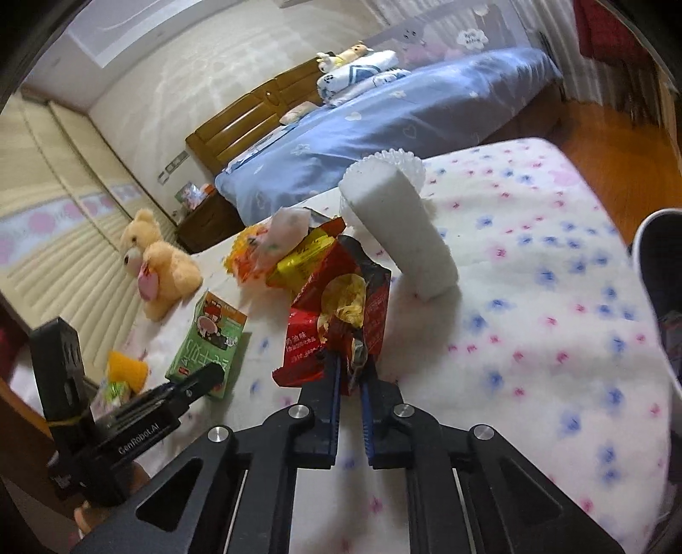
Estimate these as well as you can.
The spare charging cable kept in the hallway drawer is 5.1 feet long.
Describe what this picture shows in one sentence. A black robotic gripper works over a spotted cloth with wrappers, a white block, a green box and a teddy bear on it, in a bedroom with a blue-covered bed behind.
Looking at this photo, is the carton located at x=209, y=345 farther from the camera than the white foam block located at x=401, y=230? yes
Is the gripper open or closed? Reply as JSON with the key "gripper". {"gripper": "closed"}
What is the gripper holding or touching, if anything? A red wrapper
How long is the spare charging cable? 5.1 feet
